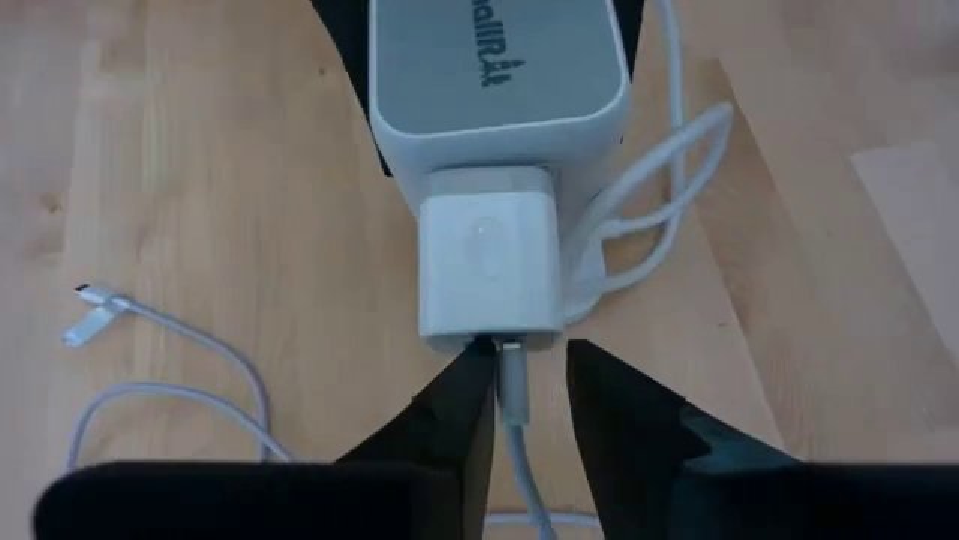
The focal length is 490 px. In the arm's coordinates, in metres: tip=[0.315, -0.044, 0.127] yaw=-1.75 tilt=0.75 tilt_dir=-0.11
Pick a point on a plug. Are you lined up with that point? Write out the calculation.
Plug: pixel (516, 393)
Going straight down, the gripper lands at: (527, 359)
Gap right in the picture ≈ -0.003 m
Gap up in the picture ≈ -0.008 m
Picture right, in the arm's axes = (cos(yaw), sin(yaw)) = (cos(-1.75), sin(-1.75)) = (-0.178, -0.984)
Picture up, in the arm's axes = (-sin(yaw), cos(yaw)) = (0.984, -0.178)
Move = gap right × picture right + gap up × picture up = -0.003 × (-0.178, -0.984) + (-0.008) × (0.984, -0.178) = (-0.007, 0.004) m
Target = tip + move = (0.315, -0.044) + (-0.007, 0.004) = (0.308, -0.040) m
Distance to move = √((-0.007)² + 0.004²) = 0.008 m
Lined up (within 0.02 m)? 0.008 < 0.02, so yes
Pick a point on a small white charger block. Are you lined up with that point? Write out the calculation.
Small white charger block: pixel (492, 270)
Going straight down, the gripper lands at: (527, 359)
Gap right in the picture ≈ -0.007 m
Gap up in the picture ≈ 0.015 m
Picture right, in the arm's axes = (cos(yaw), sin(yaw)) = (cos(-1.75), sin(-1.75)) = (-0.178, -0.984)
Picture up, in the arm's axes = (-sin(yaw), cos(yaw)) = (0.984, -0.178)
Move = gap right × picture right + gap up × picture up = -0.007 × (-0.178, -0.984) + 0.015 × (0.984, -0.178) = (0.016, 0.004) m
Target = tip + move = (0.315, -0.044) + (0.016, 0.004) = (0.331, -0.040) m
Distance to move = √(0.016² + 0.004²) = 0.016 m
Lined up (within 0.02 m)? 0.016 < 0.02, so yes
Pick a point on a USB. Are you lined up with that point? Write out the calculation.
USB: pixel (219, 401)
Going straight down, the gripper lands at: (527, 359)
Gap right in the picture ≈ -0.141 m
Gap up in the picture ≈ 0.008 m, ignoring height (the point only appears below the landing spot because of the viewpoint)
Picture right, in the arm's axes = (cos(yaw), sin(yaw)) = (cos(-1.75), sin(-1.75)) = (-0.178, -0.984)
Picture up, in the arm's axes = (-sin(yaw), cos(yaw)) = (0.984, -0.178)
Move = gap right × picture right + gap up × picture up = -0.141 × (-0.178, -0.984) + 0.008 × (0.984, -0.178) = (0.033, 0.137) m
Target = tip + move = (0.315, -0.044) + (0.033, 0.137) = (0.348, 0.093) m
Distance to move = √(0.033² + 0.137²) = 0.141 m
Lined up (within 0.02 m)? 0.141 ≥ 0.02, so no
